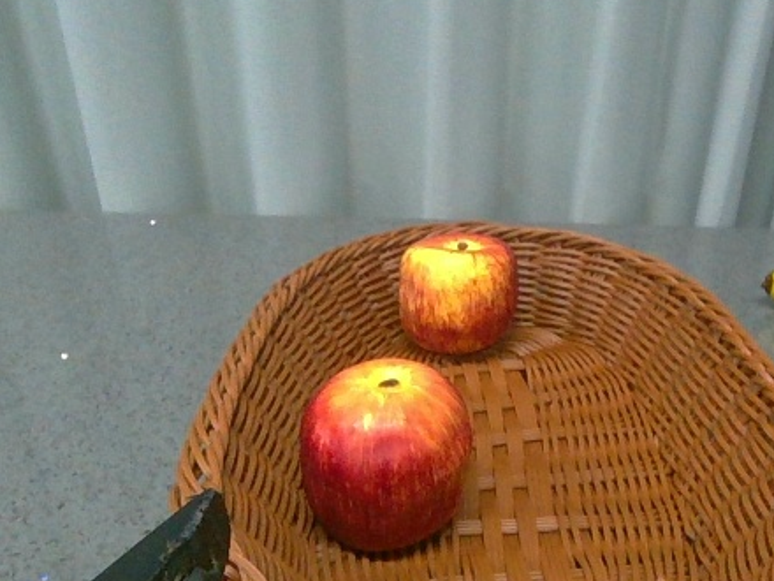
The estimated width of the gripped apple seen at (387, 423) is 6.5 cm.
